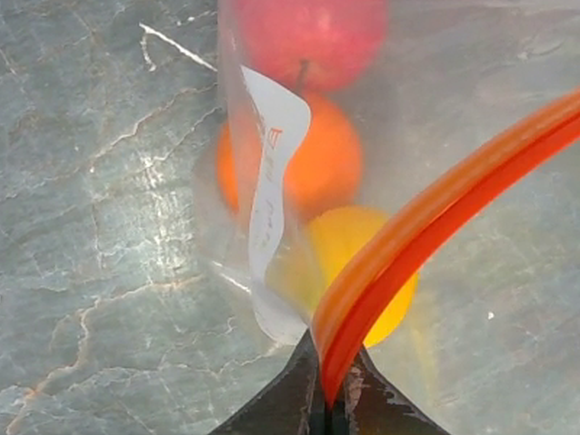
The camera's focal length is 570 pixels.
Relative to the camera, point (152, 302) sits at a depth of 363 mm.
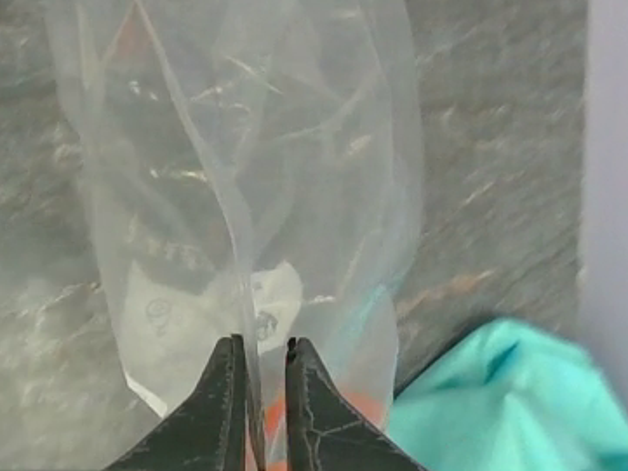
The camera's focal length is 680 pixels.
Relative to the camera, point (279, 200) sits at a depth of 349 mm.
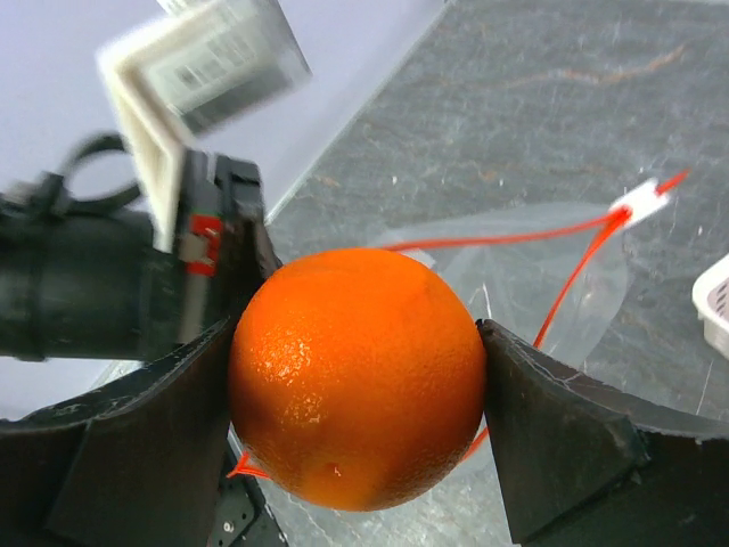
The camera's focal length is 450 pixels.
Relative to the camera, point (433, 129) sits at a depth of 581 mm.
